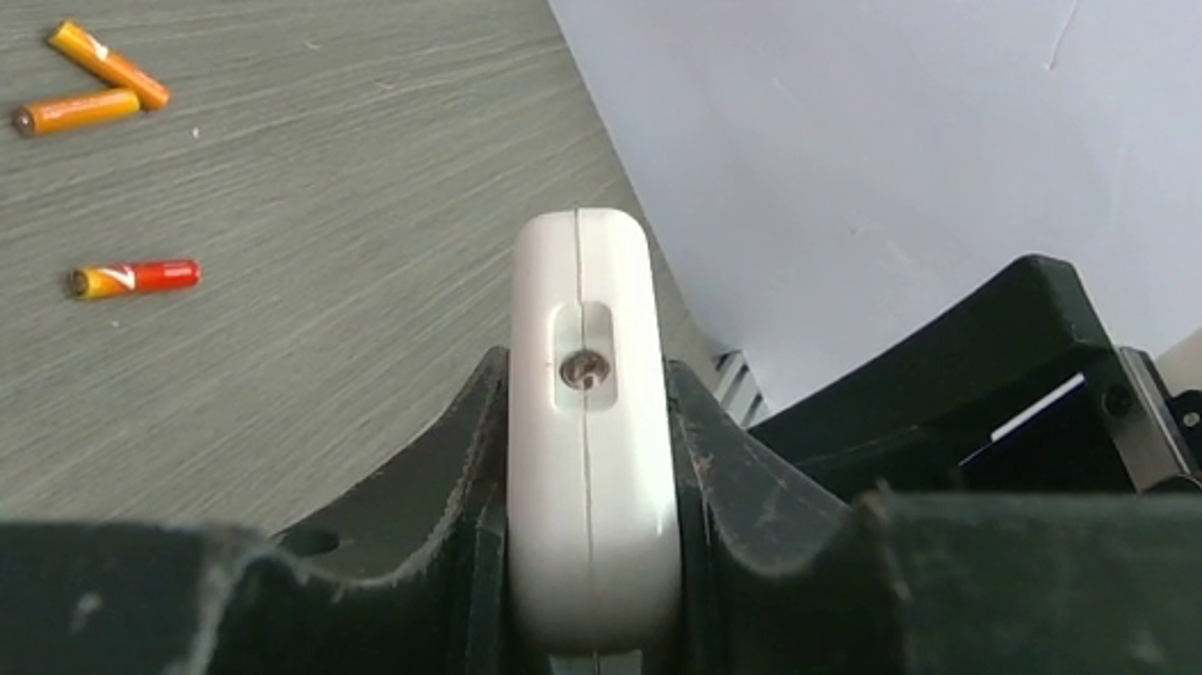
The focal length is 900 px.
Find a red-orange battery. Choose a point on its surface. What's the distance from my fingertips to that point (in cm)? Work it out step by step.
Where the fingertips would meet: at (593, 376), depth: about 14.9 cm
Red-orange battery: at (92, 283), depth: about 29.0 cm
Forward = object depth - fingertip depth = 29.0 - 14.9 = 14.1 cm
Right of the fingertips: about -16.7 cm
Down from the fingertips: about -1.3 cm
Distance = sqrt(forward^2 + right^2 + down^2) = sqrt(14.1^2 + (-16.7)^2 + (-1.3)^2) = 21.9 cm
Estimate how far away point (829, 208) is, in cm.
69.3
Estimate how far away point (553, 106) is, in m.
0.633
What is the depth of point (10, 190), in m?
0.286
